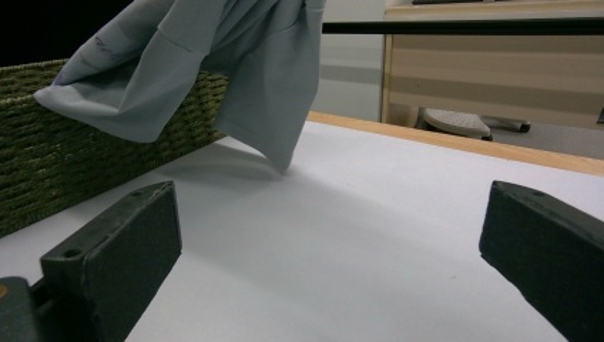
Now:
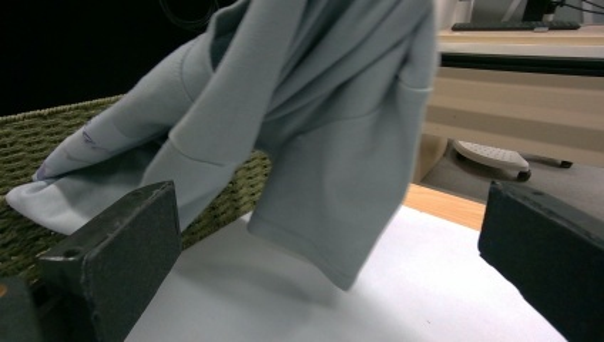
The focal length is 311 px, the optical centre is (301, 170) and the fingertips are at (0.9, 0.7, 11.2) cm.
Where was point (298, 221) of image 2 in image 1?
[248, 119]
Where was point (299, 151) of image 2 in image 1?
[249, 65]
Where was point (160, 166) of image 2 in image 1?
[151, 49]
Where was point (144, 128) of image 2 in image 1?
[140, 32]
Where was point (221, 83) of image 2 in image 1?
out of view
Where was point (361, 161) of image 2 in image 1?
[287, 65]
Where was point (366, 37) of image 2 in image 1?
out of view
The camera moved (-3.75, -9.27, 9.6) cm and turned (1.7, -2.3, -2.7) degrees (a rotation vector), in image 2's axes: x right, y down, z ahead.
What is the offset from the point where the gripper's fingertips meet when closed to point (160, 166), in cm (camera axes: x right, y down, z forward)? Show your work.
Same point in image 1: (151, 49)
Lens distortion: small
Corrected for the turn = (151, 49) rotated by (-1.7, 2.3, 2.7) degrees = (173, 55)
Disparity in y = 55 − 166 = -111 px
Pixels from centre = 55 − 170 = -115 px
Depth = (focal length × move down − pixels from centre × move ahead) ÷ disparity = (311 × (-9.27) − (-115) × 9.6) ÷ (-111) = (-2882.97 − (-1104)) ÷ (-111) = -1778.97 ÷ (-111) = 16.0 cm
Right of the camera = (x − centre x) × depth ÷ focal length = (160 − 301) × 16.0 ÷ 311 = -7.3 cm
Down from the camera = (y − centre y) × depth ÷ focal length = (166 − 170) × 16.0 ÷ 311 = -0.2 cm
Offset = (right, down, depth) − fingertips = (-7.3, -0.2, 16.0) − (0.9, 0.7, 11.2) = (-8.2, -0.9, 4.8) cm
If I closed now, would that point be between the fingertips? no
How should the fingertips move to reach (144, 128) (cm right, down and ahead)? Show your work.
Same point in image 1: (140, 32)
Lens distortion: small
Corrected for the turn = (140, 32) rotated by (-1.7, 2.3, 2.7) degrees = (164, 39)
Disparity in y = 39 − 128 = -89 px
Pixels from centre = 39 − 170 = -131 px
Depth = (focal length × move down − pixels from centre × move ahead) ÷ disparity = (311 × (-9.27) − (-131) × 9.6) ÷ (-89) = (-2882.97 − (-1257.6)) ÷ (-89) = -1625.37 ÷ (-89) = 18.3 cm
Right of the camera = (x − centre x) × depth ÷ focal length = (144 − 301) × 18.3 ÷ 311 = -9.2 cm
Down from the camera = (y − centre y) × depth ÷ focal length = (128 − 170) × 18.3 ÷ 311 = -2.5 cm
Offset = (right, down, depth) − fingertips = (-9.2, -2.5, 18.3) − (0.9, 0.7, 11.2) = (-10.1, -3.2, 7.1) cm
If I closed now, would that point be between the fingertips? no
